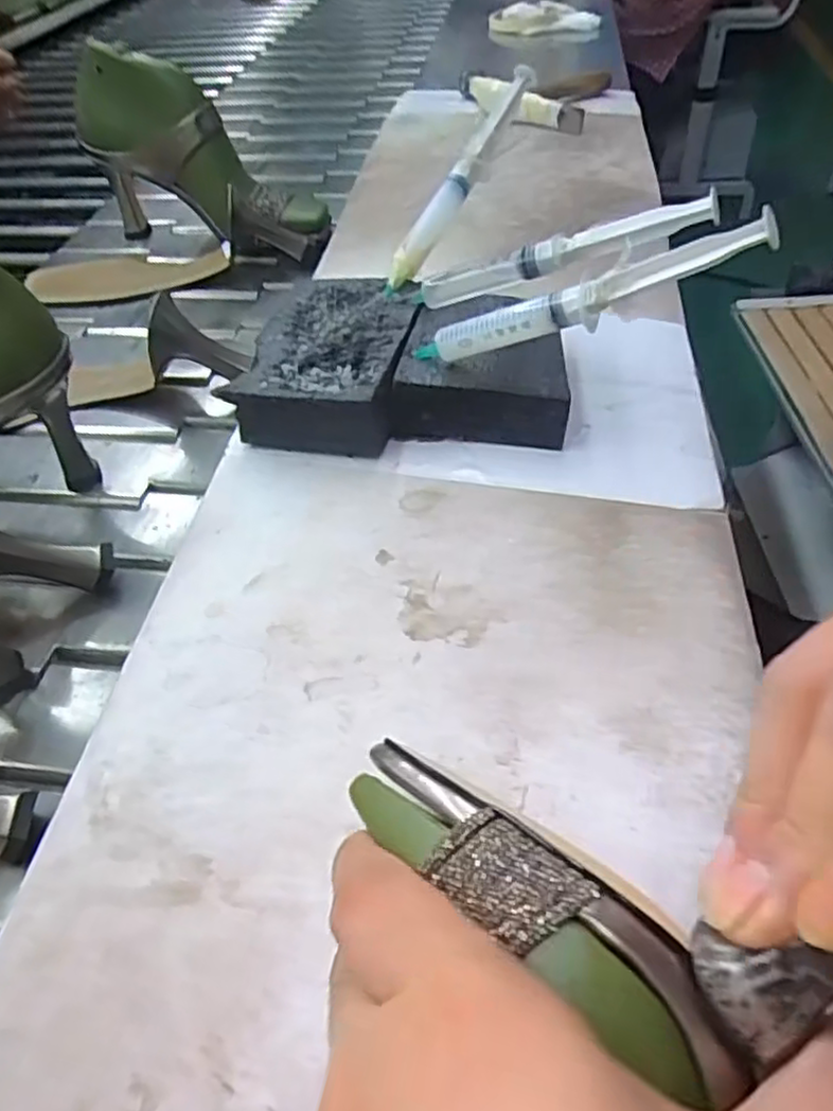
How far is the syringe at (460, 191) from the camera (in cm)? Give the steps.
Edge pixels: (532, 72), (389, 290)
Actual span ≈ 15.7 cm
Span in pixels = √((532 - 389)² + (290 - 72)²) = 261 px
Focal length ≈ 750 px
Distance from the camera = focal length · actual span / span in pixels = 750 · 15.7 / 261 = 45.1 cm
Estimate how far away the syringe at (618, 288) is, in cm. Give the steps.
Edge pixels: (421, 360), (778, 226)
Actual span ≈ 16.8 cm
Span in pixels = √((778 - 421)² + (360 - 226)²) = 381 px
Distance from the camera = focal length · actual span / span in pixels = 750 · 16.8 / 381 = 33.1 cm
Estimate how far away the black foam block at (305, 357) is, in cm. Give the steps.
Edge pixels: (216, 392), (390, 392)
Actual span ≈ 9.6 cm
Span in pixels = 390 - 216 = 174 px
Distance from the camera = focal length · actual span / span in pixels = 750 · 9.6 / 174 = 41.4 cm
